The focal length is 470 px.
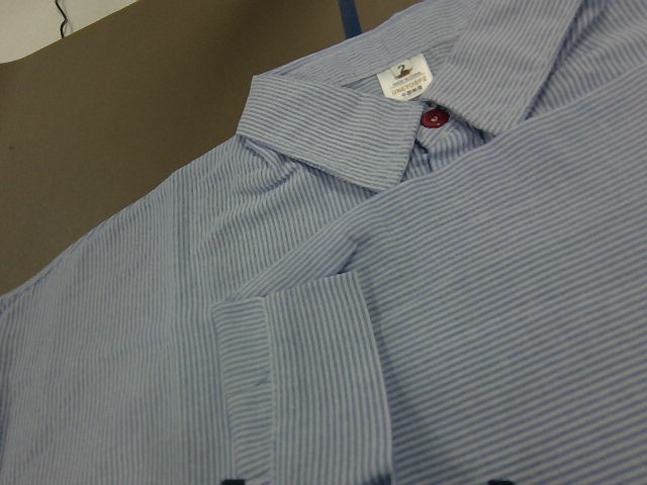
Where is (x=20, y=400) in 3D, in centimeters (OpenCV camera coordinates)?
(-15.7, 8.3, 24.1)

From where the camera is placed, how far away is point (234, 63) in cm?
30.6

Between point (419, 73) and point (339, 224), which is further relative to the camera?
point (419, 73)

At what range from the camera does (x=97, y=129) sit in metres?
0.328

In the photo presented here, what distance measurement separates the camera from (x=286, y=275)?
0.213 meters

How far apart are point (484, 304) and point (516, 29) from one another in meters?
0.140

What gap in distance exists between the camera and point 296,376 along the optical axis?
7.45 inches

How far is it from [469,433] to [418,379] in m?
0.025

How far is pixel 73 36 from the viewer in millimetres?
404

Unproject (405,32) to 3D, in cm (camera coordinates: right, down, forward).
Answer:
(4.5, -11.5, 25.8)

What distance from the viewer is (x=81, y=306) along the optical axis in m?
0.256

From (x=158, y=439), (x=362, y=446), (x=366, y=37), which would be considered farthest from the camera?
(x=366, y=37)

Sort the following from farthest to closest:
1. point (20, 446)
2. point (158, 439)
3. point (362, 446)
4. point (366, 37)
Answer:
point (366, 37), point (20, 446), point (158, 439), point (362, 446)

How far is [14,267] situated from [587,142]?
32.5 centimetres

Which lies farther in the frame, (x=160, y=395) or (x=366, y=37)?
(x=366, y=37)

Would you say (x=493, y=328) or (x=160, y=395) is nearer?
(x=493, y=328)

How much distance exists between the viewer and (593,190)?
18.2cm

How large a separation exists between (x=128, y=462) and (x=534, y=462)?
16.3 cm

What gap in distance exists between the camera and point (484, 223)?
19.1 centimetres

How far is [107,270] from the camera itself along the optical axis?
10.27 inches

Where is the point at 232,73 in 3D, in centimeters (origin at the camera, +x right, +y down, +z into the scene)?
(-6.0, -10.8, 30.1)

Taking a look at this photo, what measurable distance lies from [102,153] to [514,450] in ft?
0.966

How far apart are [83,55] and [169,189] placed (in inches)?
7.86
